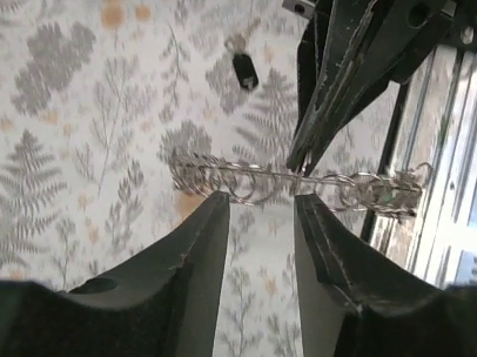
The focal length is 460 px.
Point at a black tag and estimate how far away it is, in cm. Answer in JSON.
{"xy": [244, 68], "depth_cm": 52.2}
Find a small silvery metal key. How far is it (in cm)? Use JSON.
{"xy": [236, 44], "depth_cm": 53.3}
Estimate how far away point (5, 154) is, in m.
0.533
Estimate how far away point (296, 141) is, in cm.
19.7
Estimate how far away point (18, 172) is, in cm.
52.6
